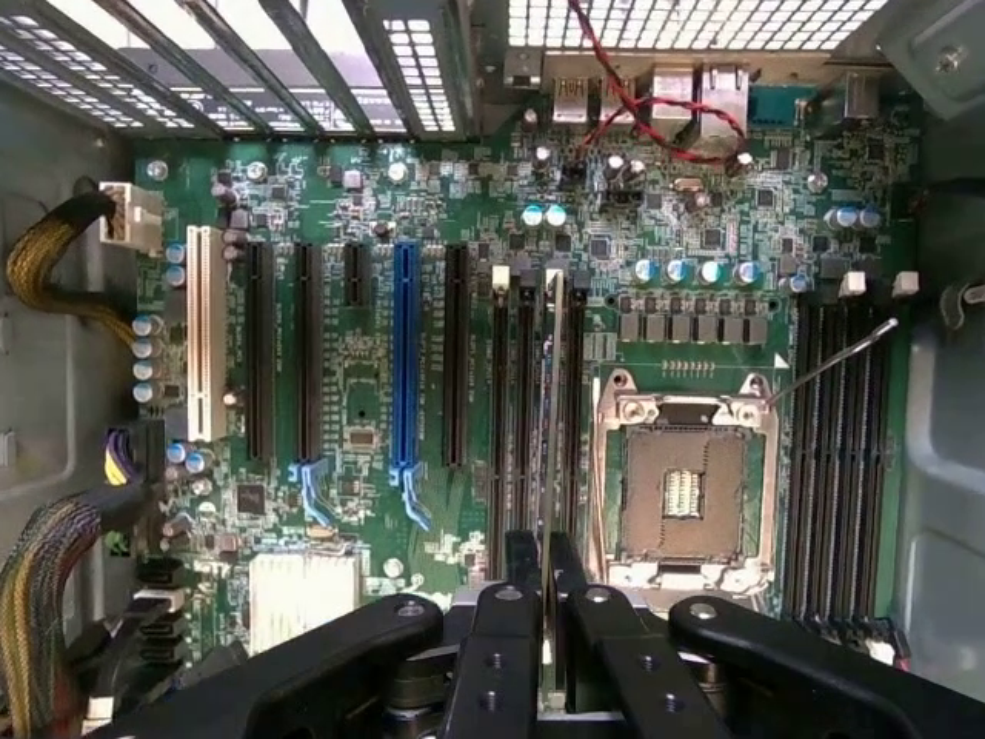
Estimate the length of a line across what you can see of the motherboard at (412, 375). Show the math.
Physical size ≈ 31.8 cm
Edges: (134, 392), (905, 345)
Apparent size = √((905 - 134)² + (392 - 345)²) = 772 px
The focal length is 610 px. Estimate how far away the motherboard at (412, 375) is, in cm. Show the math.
Distance from the camera = focal length · physical size / apparent size = 610 · 31.8 / 772 = 25.1 cm
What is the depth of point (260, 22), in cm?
15.6
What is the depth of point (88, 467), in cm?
23.7
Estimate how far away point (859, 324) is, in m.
0.244
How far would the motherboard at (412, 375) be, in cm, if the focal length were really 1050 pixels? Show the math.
Distance from the camera = focal length · physical size / apparent size = 1050 · 31.8 / 772 = 43.3 cm
